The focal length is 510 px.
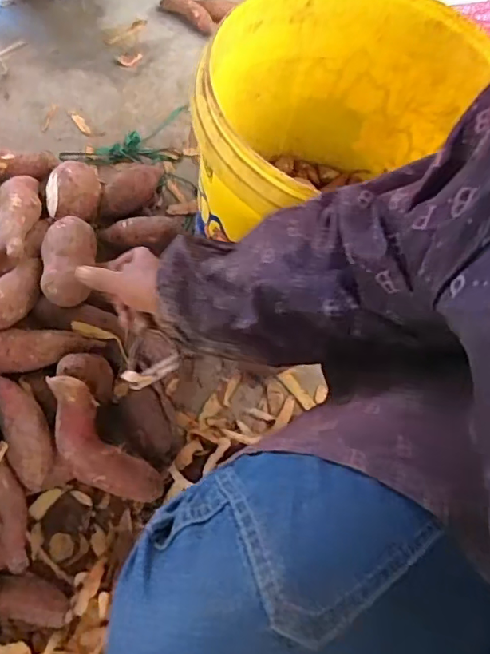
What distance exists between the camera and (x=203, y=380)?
0.695 metres

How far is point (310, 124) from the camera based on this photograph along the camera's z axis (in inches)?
28.48

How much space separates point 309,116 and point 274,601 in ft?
2.049

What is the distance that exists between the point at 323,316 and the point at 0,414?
38.6 cm

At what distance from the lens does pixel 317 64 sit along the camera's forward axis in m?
0.625

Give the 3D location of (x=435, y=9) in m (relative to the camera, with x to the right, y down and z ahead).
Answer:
(0.199, -0.339, 0.525)

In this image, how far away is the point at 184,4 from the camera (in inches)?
34.67

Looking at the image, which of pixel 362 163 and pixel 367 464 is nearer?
pixel 367 464

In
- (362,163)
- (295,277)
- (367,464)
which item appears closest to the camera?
(367,464)

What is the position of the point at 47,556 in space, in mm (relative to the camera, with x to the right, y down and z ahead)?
(-226, 246, 605)

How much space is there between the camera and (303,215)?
394mm

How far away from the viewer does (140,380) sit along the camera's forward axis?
50.9 cm

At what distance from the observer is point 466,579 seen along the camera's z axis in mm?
304

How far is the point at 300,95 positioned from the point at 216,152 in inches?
11.43

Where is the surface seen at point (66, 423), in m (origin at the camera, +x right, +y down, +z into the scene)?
(-0.188, 0.093, 0.535)

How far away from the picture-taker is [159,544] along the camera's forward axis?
0.952ft

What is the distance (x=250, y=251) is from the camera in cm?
43.2

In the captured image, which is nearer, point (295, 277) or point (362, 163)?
point (295, 277)

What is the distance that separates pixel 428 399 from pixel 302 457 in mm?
93

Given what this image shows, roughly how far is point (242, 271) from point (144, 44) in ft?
2.328

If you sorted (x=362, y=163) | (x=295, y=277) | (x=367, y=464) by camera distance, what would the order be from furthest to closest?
(x=362, y=163) → (x=295, y=277) → (x=367, y=464)

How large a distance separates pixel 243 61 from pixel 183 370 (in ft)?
1.305
